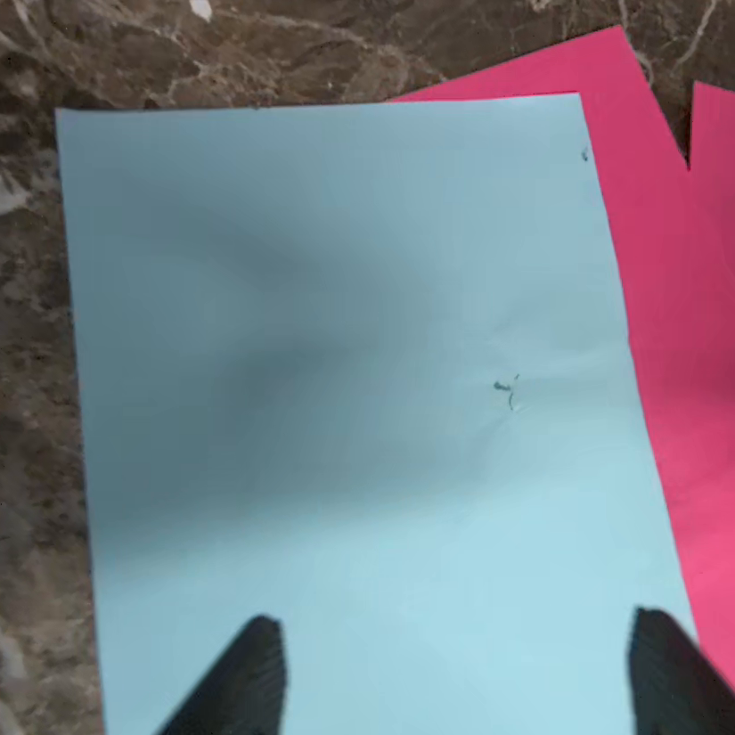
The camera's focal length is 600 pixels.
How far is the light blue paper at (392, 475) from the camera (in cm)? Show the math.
Physical size: about 14.9 cm
Edges: (88, 499), (652, 456)
Size in pixels = sqrt((652 - 88)^2 + (499 - 456)^2) = 566 px
Depth = focal length * physical size / size in pixels = 600 * 14.9 / 566 = 15.8 cm
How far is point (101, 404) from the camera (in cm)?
14.2
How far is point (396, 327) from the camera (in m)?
0.165
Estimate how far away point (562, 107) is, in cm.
19.1
